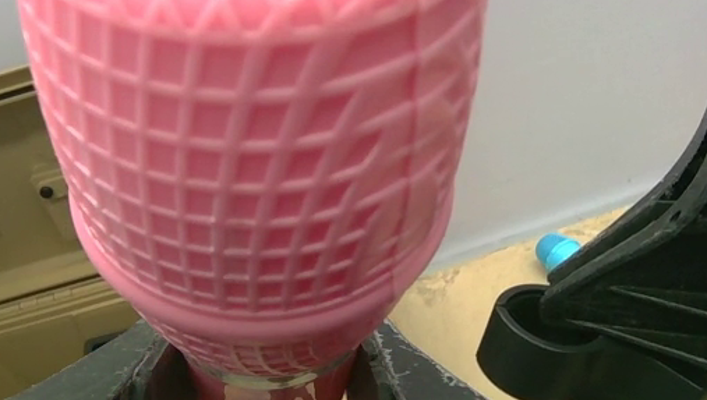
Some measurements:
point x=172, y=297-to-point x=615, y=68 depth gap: 0.70 m
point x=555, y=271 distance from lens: 0.28 m
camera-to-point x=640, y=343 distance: 0.25 m
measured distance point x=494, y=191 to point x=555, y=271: 0.54 m
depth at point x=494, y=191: 0.81 m
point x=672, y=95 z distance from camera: 0.82 m
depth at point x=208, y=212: 0.06 m
